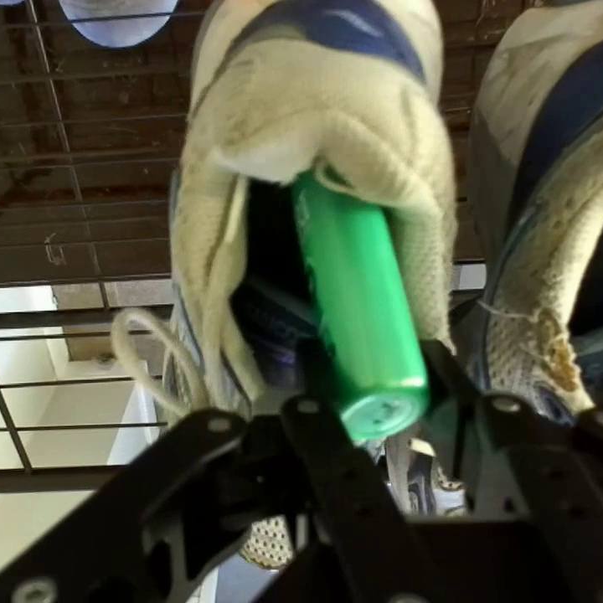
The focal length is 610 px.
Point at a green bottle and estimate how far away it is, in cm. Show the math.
Pixel: (362, 288)
Edges: (338, 193), (390, 436)
Apparent span = sqrt((390 - 338)**2 + (436 - 193)**2) = 249 px
Real span ~ 6.5 cm
Distance from the camera = focal length * real span / apparent span = 610 * 6.5 / 249 = 15.9 cm
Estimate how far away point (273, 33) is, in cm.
17.0
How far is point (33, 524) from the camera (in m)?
1.23
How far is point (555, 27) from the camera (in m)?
0.20
